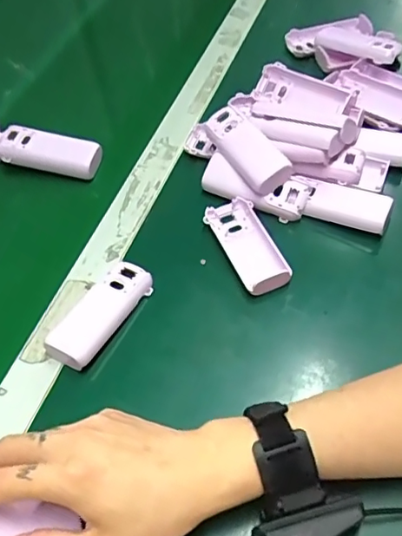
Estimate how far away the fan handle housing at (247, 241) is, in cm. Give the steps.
Edge pixels: (222, 205), (274, 290)
True span ≈ 9.3 cm
Span in the image = √((274 − 222)² + (290 − 205)²) = 100 px
Focal length ≈ 540 px
Distance = focal length × true span ÷ span in the image = 540 × 9.3 ÷ 100 = 50.2 cm
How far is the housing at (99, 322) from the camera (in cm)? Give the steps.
Edge pixels: (142, 268), (57, 361)
True span ≈ 10.9 cm
Span in the image = √((142 − 57)² + (361 − 268)²) = 126 px
Distance = focal length × true span ÷ span in the image = 540 × 10.9 ÷ 126 = 46.7 cm
